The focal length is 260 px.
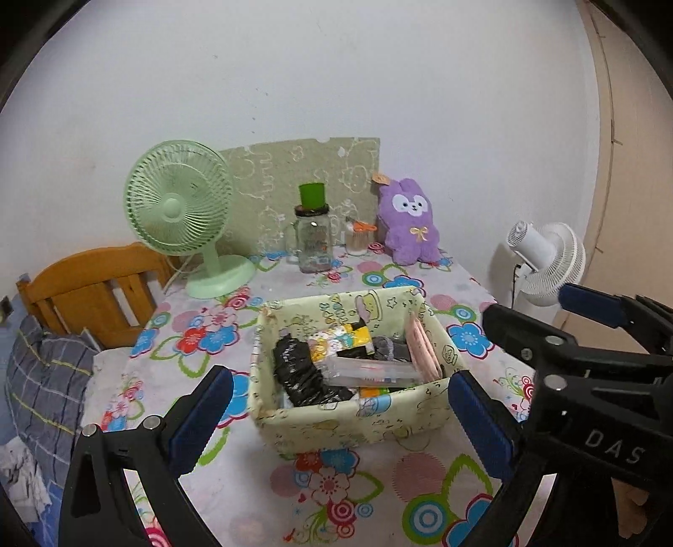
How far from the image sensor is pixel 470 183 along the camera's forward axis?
645 millimetres

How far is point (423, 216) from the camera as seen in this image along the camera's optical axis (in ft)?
1.839

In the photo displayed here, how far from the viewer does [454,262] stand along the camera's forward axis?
0.586 m

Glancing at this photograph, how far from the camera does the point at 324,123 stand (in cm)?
51.2

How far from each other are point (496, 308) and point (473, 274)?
82.9 cm

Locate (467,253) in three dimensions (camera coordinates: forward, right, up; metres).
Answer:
(0.778, 0.427, 0.133)

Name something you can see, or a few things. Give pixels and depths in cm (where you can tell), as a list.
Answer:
- black crumpled bag (301, 370): 25.6 cm
- pale yellow fabric box (353, 415): 19.0 cm
- purple plush bunny (410, 223): 55.5 cm
- small orange-lidded container (360, 238): 60.0 cm
- wooden bed headboard (93, 286)
- green desk fan (181, 211): 35.2 cm

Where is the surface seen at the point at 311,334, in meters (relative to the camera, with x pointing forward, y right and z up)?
(0.329, -0.035, -0.052)

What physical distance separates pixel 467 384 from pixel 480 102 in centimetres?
80.0

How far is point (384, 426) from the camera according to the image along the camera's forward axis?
21.5cm

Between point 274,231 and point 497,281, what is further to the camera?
point 497,281

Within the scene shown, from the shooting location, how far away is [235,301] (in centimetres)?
48.5

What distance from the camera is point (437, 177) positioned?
2.053 ft

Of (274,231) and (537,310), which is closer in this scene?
(274,231)

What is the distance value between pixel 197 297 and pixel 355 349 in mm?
391

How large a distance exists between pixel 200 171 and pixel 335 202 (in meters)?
0.361

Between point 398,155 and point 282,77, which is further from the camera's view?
point 398,155

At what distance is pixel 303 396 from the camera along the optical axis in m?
0.238
